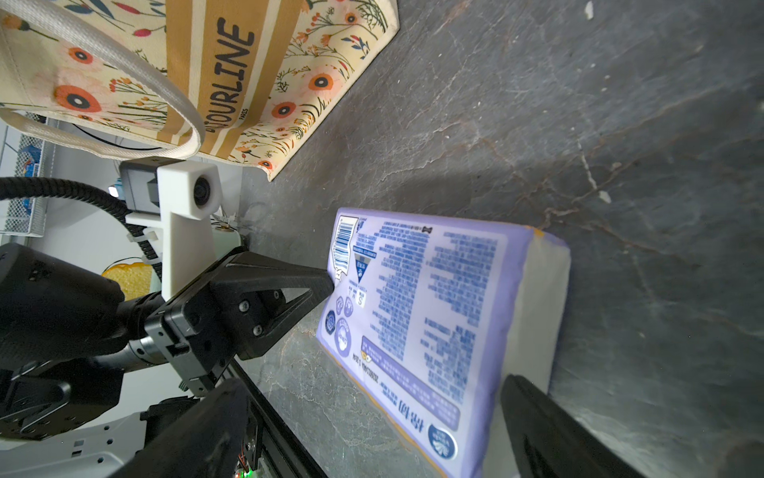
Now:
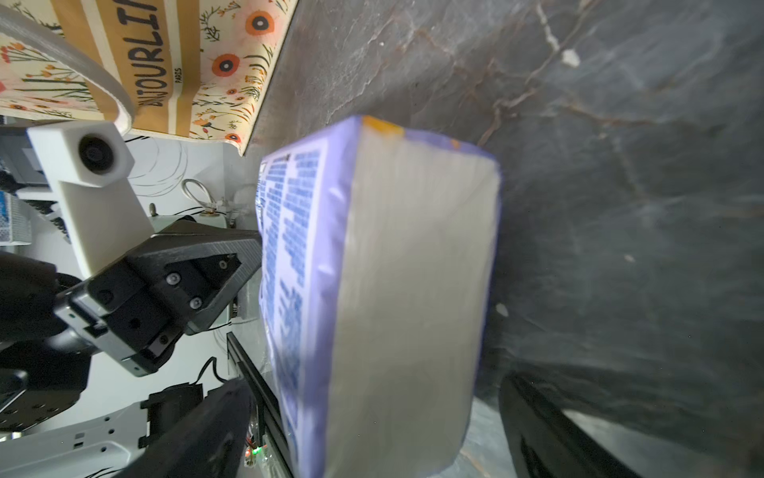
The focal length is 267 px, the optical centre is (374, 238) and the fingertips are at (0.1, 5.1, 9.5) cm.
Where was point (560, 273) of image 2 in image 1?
[592, 338]
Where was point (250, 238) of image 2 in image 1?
[320, 276]
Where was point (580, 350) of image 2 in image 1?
[605, 395]
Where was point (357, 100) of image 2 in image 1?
[418, 171]
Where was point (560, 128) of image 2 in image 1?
[596, 239]
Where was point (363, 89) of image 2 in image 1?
[424, 165]
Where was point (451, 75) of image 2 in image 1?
[510, 179]
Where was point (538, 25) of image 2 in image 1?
[582, 168]
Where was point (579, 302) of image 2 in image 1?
[605, 360]
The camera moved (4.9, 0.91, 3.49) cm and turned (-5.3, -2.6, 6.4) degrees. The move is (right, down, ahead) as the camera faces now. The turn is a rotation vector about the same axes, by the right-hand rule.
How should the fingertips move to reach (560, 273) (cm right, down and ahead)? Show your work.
Same point in image 1: (592, 338)
Lens distortion: small
Without the rotation = (592, 338) rotated by (5.3, 2.6, -6.4) degrees = (616, 289)
Parallax in x = 616 − 560 = 56 px
Pixels from centre = 616 − 374 = 242 px
Depth = (focal length × move right − pixels from centre × move ahead) / parallax = (267 × 4.9 − 242 × 3.49) / 56 = (1308.3 − 844.58) / 56 = 463.72 / 56 = 8.3 cm
Right of the camera = (x − centre x) × depth / focal length = (560 − 374) × 8.3 / 267 = 5.8 cm
Down from the camera = (y − centre y) × depth / focal length = (273 − 238) × 8.3 / 267 = 1.1 cm
From the fingertips = (right, down, depth) − fingertips = (5.8, 1.1, 8.3) − (0.1, 5.1, 9.5) = (5.7, -4.0, -1.2) cm
Between the fingers? no
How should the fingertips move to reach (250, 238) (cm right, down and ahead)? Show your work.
Same point in image 1: (320, 276)
Lens distortion: small
Without the rotation = (320, 276) rotated by (5.3, 2.6, -6.4) degrees = (336, 256)
Parallax in x = 336 − 250 = 86 px
Pixels from centre = 336 − 374 = -38 px
Depth = (focal length × move right − pixels from centre × move ahead) / parallax = (267 × 4.9 − (-38) × 3.49) / 86 = (1308.3 − (-132.62)) / 86 = 1440.92 / 86 = 16.8 cm
Right of the camera = (x − centre x) × depth / focal length = (250 − 374) × 16.8 / 267 = -7.8 cm
Down from the camera = (y − centre y) × depth / focal length = (238 − 238) × 16.8 / 267 = 0.0 cm
From the fingertips = (right, down, depth) − fingertips = (-7.8, 0.0, 16.8) − (0.1, 5.1, 9.5) = (-7.9, -5.1, 7.3) cm
Between the fingers? no
